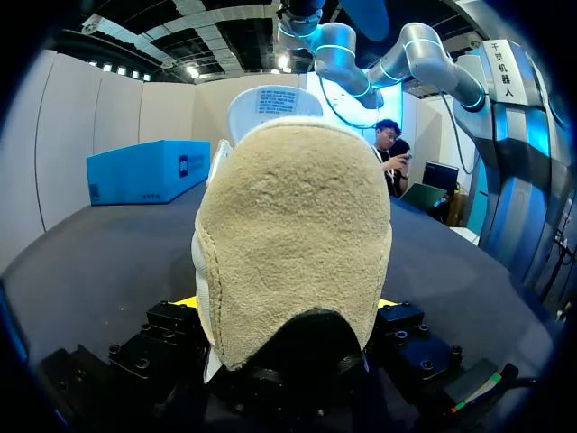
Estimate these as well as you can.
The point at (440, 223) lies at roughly 36 cm from the camera.
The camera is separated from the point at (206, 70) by 486 cm.
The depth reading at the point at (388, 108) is 139 cm.
